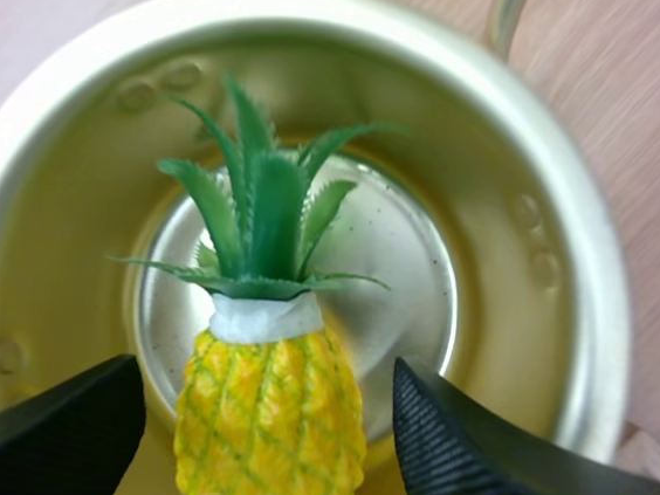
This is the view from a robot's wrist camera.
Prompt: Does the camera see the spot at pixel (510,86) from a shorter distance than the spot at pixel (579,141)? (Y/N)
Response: Y

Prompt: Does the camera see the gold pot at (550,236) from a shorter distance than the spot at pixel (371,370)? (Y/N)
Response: Y

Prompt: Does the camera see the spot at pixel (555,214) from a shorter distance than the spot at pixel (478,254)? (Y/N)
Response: Y

